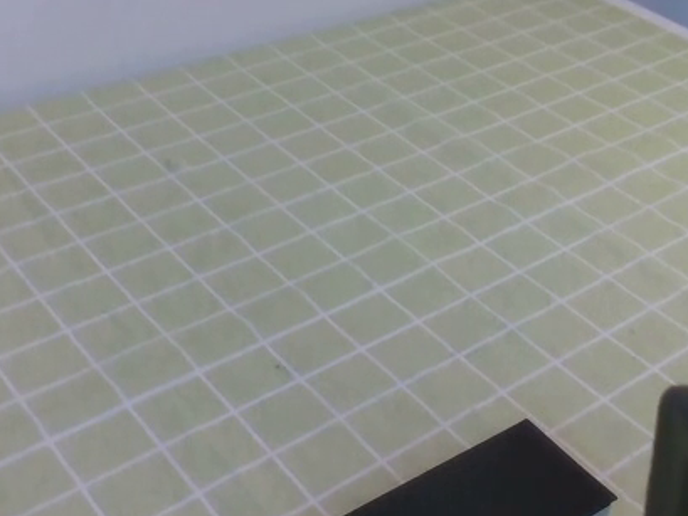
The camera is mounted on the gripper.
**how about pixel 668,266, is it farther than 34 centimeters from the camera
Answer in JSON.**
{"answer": true}

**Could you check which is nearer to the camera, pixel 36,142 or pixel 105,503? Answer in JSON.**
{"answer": "pixel 105,503"}

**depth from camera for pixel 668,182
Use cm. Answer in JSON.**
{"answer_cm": 80.1}

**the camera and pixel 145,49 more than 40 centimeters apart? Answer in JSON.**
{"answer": true}

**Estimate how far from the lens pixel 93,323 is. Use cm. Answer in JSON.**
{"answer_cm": 64.7}

